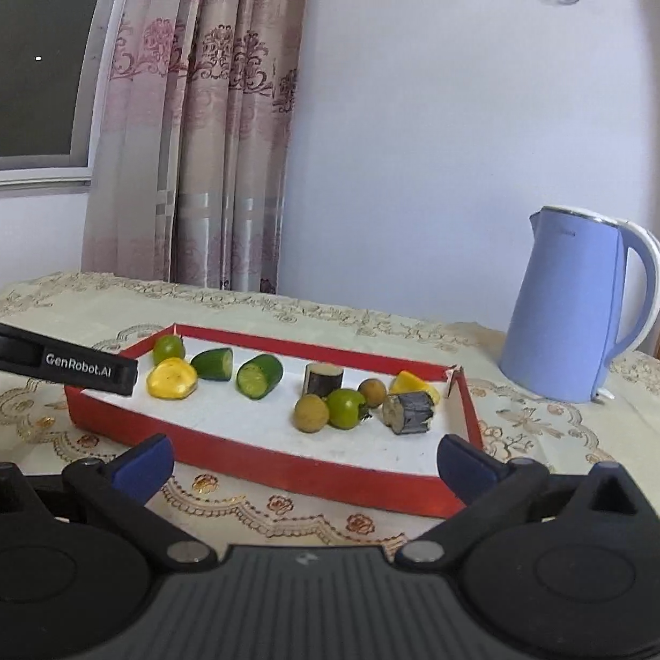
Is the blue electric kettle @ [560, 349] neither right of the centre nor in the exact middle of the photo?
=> No.
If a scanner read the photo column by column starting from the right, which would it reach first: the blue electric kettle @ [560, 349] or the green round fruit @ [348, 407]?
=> The blue electric kettle.
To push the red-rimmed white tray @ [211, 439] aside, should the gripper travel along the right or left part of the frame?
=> Left.
